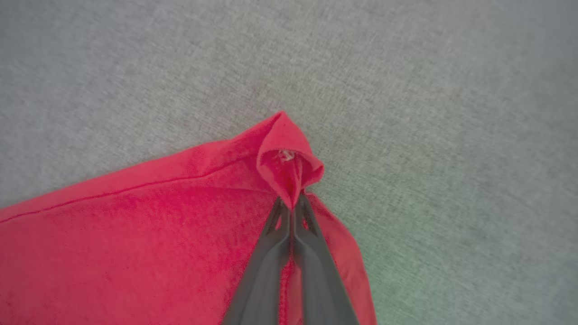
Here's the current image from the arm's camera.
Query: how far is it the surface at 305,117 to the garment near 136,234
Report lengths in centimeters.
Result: 8.8 centimeters.
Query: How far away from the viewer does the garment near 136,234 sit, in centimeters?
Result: 9.4 centimeters.
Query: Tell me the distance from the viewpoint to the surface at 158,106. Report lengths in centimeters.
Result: 10.1 centimeters.
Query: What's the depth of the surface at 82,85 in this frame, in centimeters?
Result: 10.2 centimeters.
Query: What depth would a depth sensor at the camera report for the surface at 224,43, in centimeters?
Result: 10.2 centimeters.
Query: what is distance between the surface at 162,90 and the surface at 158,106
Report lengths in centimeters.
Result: 0.7 centimeters.
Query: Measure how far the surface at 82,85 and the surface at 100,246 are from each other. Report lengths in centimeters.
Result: 7.5 centimeters.
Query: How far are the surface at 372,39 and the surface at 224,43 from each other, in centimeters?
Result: 6.9 centimeters.
